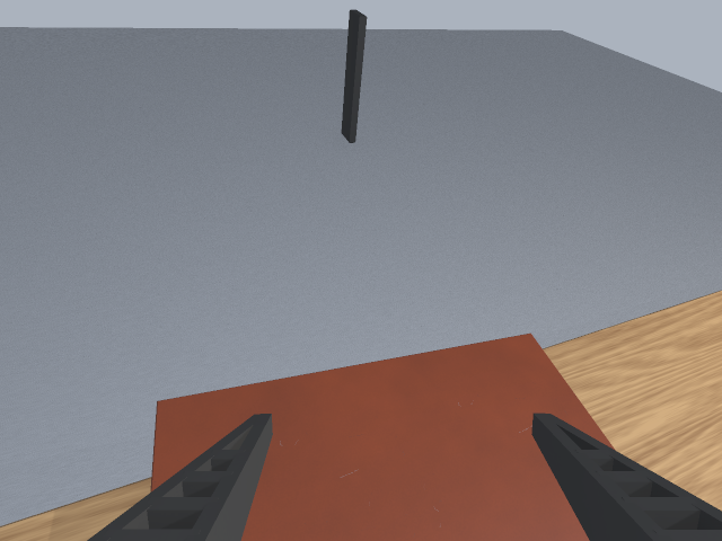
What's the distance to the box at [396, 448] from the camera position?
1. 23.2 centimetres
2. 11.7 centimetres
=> 1
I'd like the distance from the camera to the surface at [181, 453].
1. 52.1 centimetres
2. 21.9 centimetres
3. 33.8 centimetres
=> 2
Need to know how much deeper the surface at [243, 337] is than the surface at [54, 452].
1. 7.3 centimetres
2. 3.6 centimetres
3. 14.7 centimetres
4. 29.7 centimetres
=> 4
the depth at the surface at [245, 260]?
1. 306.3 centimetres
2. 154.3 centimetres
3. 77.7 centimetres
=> 2
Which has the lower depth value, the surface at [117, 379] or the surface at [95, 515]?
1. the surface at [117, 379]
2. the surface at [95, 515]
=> 2
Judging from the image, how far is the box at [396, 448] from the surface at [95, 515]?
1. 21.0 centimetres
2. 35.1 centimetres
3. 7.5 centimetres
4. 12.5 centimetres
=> 1
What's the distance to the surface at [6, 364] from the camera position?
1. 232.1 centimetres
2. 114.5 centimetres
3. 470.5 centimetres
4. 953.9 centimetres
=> 2
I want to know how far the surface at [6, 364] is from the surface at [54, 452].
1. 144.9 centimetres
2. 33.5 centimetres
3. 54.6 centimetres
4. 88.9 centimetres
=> 2
